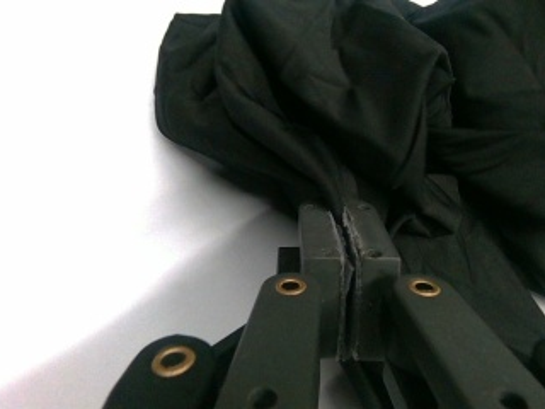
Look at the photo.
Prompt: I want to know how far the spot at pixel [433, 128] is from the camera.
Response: 6.2 inches

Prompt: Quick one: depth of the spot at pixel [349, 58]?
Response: 5.1 inches

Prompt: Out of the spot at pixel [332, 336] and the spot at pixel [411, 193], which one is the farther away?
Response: the spot at pixel [411, 193]

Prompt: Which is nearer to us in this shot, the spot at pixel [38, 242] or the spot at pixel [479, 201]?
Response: the spot at pixel [38, 242]

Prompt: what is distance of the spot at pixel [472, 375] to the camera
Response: 1.9 inches

